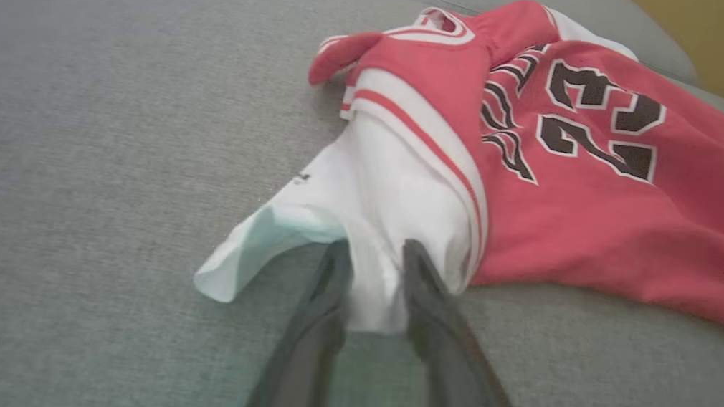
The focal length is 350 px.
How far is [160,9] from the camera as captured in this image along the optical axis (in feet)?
0.780

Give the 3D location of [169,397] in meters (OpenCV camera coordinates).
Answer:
(-0.062, 0.062, 0.110)

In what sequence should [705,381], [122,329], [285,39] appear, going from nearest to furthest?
[122,329]
[705,381]
[285,39]

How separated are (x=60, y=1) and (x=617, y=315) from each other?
370 millimetres

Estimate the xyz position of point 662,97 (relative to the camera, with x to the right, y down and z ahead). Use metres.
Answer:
(0.212, -0.076, 0.236)

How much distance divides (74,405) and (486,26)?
1.017ft

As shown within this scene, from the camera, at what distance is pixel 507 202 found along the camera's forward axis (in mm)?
173

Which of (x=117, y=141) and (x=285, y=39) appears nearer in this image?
(x=117, y=141)

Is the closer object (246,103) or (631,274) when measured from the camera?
(631,274)

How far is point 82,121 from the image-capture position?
0.537ft

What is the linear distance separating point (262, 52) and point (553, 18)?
0.227 metres

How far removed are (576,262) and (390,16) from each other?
248mm

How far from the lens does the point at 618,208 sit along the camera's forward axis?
6.92 inches

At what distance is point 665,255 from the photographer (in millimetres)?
156

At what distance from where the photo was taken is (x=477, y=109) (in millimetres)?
159

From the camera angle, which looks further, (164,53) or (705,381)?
(164,53)

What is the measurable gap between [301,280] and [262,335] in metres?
0.025

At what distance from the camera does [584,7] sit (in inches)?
22.60

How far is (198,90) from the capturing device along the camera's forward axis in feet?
0.622

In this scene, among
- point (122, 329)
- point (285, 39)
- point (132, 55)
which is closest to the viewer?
point (122, 329)

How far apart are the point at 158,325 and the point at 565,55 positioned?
27.8 cm

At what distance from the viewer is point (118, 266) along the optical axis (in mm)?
129

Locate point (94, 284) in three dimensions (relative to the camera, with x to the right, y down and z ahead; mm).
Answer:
(-95, 29, 124)
